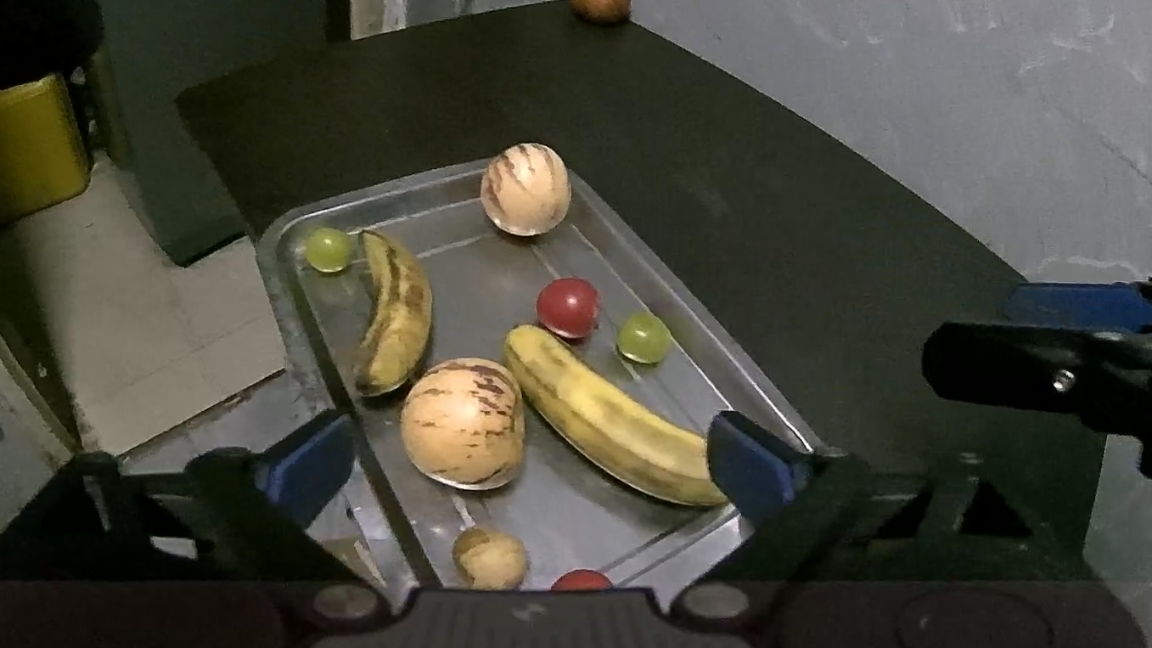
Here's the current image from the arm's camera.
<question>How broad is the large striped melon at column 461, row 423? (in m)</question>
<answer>0.049 m</answer>
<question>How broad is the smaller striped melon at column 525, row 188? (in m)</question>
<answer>0.051 m</answer>
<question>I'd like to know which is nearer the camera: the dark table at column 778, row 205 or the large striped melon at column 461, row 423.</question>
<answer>The large striped melon</answer>
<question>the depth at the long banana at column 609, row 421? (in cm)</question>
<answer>25.6 cm</answer>
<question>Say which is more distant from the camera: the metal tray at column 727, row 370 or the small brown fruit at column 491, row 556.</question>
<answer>The metal tray</answer>
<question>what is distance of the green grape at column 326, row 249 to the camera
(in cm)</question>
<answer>32.8 cm</answer>
